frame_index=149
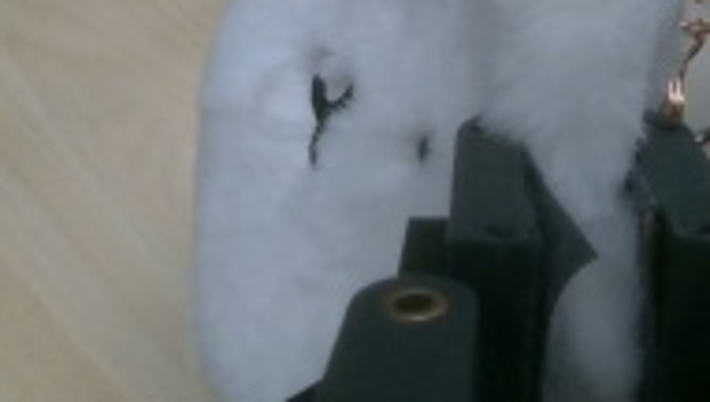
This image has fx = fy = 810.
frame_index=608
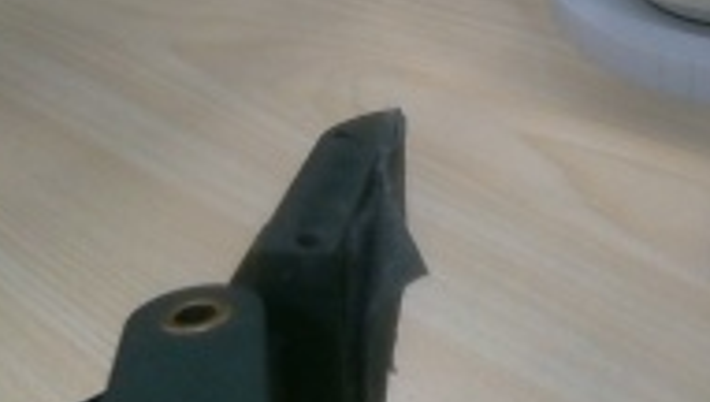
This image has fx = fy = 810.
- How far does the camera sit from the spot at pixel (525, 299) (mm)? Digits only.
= 197
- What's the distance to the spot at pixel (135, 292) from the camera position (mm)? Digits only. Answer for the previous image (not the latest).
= 287
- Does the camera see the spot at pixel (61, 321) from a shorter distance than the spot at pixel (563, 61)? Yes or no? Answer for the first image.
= No.
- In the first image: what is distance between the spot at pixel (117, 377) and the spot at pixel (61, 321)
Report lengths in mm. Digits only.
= 28
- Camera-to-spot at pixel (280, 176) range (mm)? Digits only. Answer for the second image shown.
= 257
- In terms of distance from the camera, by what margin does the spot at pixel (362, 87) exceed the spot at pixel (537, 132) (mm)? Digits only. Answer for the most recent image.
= 41
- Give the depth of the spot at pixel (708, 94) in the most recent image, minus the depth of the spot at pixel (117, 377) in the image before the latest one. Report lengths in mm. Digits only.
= -48
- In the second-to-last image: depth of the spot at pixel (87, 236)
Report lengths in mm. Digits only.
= 298
